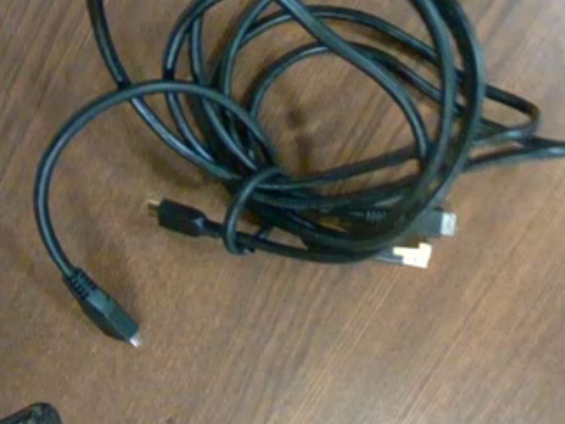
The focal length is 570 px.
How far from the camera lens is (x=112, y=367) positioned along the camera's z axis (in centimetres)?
30.6

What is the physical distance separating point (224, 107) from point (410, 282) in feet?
0.410

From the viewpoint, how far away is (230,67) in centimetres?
27.0

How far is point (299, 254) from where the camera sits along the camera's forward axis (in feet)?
0.862

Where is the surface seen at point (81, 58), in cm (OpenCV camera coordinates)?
(-9.5, -7.3, 28.9)

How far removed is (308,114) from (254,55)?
0.038 metres

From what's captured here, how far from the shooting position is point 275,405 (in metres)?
0.299

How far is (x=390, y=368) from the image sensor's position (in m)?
0.291

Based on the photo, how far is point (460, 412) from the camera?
0.289 metres

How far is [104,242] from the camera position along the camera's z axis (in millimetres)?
299

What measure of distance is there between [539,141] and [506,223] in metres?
0.043

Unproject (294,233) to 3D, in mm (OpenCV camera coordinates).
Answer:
(7, 10, 269)

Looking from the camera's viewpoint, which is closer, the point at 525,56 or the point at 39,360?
the point at 525,56

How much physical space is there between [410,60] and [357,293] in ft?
0.387

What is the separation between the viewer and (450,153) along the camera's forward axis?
0.732 ft

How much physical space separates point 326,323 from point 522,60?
163mm

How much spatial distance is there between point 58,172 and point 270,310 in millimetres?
125

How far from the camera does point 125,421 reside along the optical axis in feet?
1.013

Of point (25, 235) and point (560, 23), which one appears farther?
point (25, 235)

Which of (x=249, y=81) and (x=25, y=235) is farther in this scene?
(x=25, y=235)

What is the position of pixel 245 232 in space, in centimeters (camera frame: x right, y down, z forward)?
(-1.7, 1.0, 29.0)
